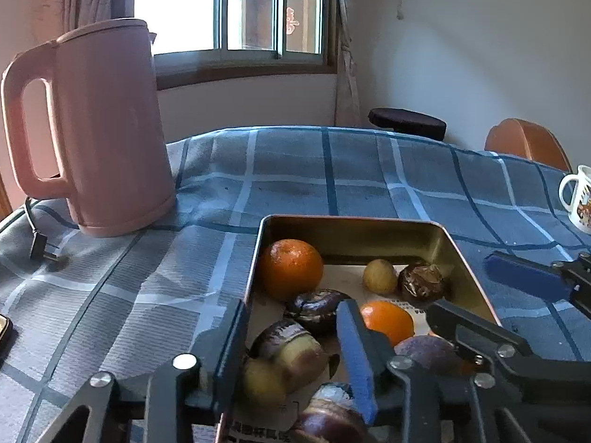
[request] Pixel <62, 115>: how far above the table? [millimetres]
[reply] About 137 mm.
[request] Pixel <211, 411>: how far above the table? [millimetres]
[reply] About 80 mm.
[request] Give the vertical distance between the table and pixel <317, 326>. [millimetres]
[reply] About 18 mm.
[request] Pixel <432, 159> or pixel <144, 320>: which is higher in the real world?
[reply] Pixel <432, 159>.
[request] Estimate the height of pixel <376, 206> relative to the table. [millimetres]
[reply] About 0 mm.
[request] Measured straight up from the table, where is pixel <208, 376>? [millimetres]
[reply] About 79 mm.
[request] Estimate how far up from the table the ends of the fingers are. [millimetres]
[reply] About 55 mm.
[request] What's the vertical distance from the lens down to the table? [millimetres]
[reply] About 156 mm.
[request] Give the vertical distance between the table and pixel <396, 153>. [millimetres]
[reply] About 40 mm.
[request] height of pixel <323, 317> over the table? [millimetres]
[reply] About 22 mm.
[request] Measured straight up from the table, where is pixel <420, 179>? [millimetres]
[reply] About 17 mm.
